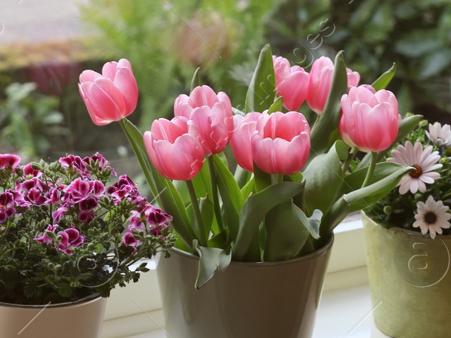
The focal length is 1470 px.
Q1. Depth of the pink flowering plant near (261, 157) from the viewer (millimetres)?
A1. 1246 mm

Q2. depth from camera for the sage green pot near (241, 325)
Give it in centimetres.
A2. 127.4 cm

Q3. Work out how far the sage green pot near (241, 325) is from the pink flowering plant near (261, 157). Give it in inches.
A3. 5.9 in

